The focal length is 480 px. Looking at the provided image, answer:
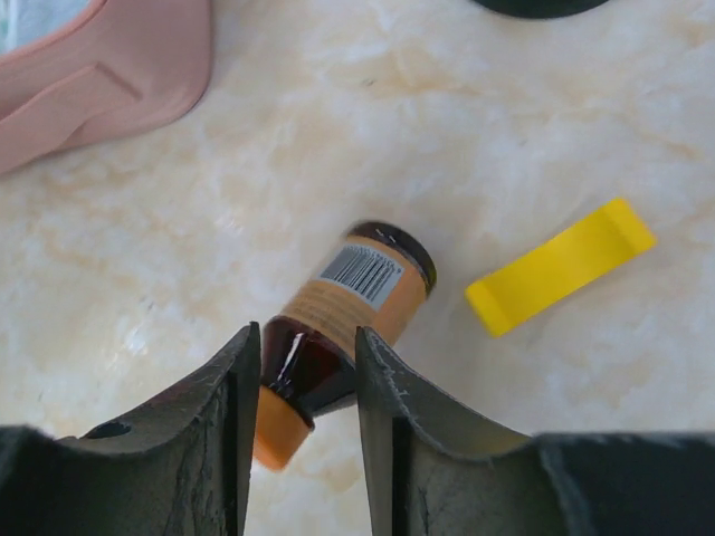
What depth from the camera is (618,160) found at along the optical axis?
23.5 centimetres

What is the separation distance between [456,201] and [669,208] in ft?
0.308

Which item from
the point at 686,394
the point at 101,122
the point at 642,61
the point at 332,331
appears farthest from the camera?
the point at 101,122

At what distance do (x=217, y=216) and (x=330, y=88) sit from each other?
94mm

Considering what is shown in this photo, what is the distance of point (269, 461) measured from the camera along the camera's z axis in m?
0.162

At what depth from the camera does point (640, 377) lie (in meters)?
0.219

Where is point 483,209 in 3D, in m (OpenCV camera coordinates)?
(0.061, -0.029, 0.242)

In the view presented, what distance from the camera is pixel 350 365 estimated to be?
174 millimetres

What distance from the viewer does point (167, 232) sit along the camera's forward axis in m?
0.271

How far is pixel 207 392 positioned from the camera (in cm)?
9.0

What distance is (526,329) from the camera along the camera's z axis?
23.0 centimetres

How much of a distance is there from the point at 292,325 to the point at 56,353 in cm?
18.3

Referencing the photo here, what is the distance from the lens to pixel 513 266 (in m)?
0.219

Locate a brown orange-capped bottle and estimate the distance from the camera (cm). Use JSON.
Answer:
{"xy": [361, 279], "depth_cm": 19.0}

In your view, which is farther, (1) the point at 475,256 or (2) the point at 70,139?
(2) the point at 70,139

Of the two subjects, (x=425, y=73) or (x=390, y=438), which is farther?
(x=425, y=73)

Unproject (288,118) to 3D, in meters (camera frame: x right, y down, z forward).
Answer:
(-0.039, -0.083, 0.268)

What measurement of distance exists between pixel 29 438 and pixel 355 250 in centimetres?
17.0

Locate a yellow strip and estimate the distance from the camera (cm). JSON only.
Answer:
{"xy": [560, 265], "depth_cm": 21.9}
